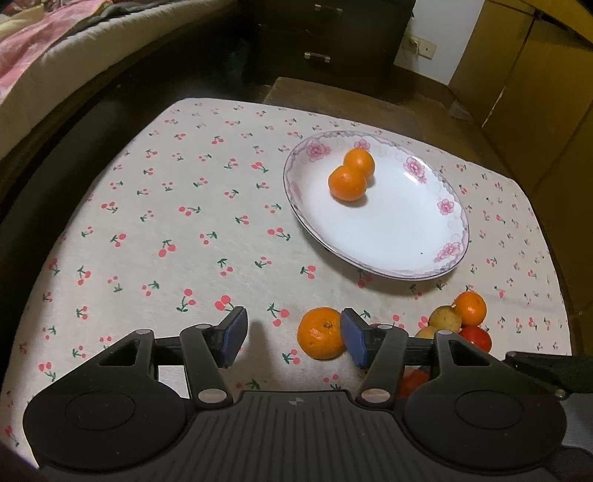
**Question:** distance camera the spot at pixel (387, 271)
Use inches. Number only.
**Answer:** 7.7

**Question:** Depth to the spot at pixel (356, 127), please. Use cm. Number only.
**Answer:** 34.6

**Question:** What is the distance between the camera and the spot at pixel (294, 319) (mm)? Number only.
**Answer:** 196

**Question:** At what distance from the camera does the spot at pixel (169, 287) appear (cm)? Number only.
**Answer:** 19.0

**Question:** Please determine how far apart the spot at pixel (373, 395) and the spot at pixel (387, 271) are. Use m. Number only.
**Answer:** 0.144

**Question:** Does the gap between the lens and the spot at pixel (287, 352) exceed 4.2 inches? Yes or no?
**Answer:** Yes

